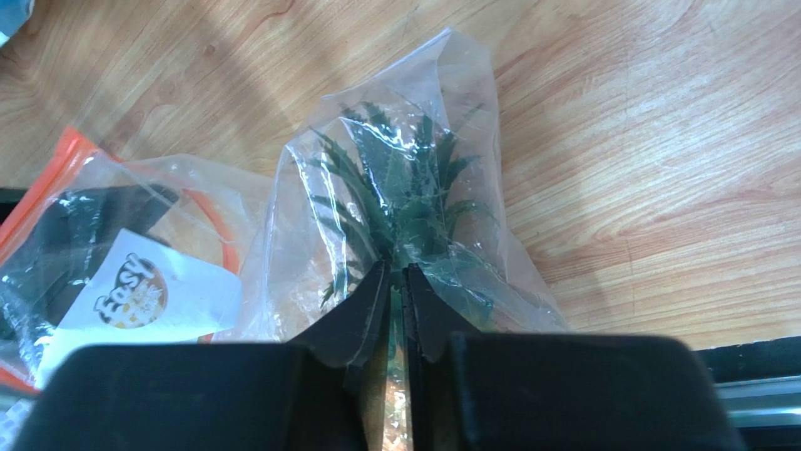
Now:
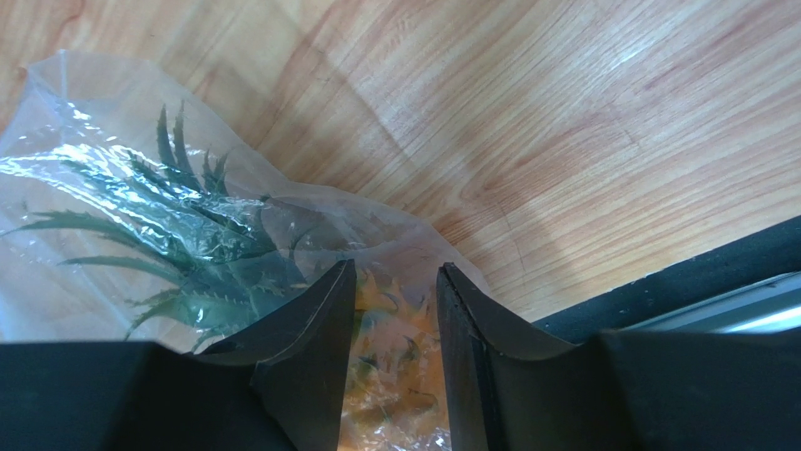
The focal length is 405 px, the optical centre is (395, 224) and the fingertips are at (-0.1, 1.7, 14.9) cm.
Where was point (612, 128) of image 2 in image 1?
[764, 205]
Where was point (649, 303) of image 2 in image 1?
[739, 367]
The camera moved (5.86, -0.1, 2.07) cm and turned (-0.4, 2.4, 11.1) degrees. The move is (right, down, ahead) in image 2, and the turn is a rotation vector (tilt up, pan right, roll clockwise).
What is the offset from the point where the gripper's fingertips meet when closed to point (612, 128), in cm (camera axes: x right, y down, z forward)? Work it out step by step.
In image 1: (764, 205)
Lens distortion: small
Without the rotation = (764, 205) rotated by (0.4, -2.4, -11.1) degrees = (724, 136)
Parallax in x = 724 - 612 = 112 px
Pixels from centre = 724 - 395 = 329 px
Depth = (focal length * move right - pixels from centre * move ahead) / parallax = (405 * 5.86 - 329 * 2.07) / 112 = (2373.3 - 681.03) / 112 = 1692.27 / 112 = 15.1 cm
Right of the camera = (x - centre x) * depth / focal length = (612 - 395) * 15.1 / 405 = 8.1 cm
Down from the camera = (y - centre y) * depth / focal length = (128 - 224) * 15.1 / 405 = -3.6 cm
Offset = (right, down, depth) - fingertips = (8.1, -3.6, 15.1) - (-0.1, 1.7, 14.9) = (8.2, -5.3, 0.2) cm
Between the fingers? no
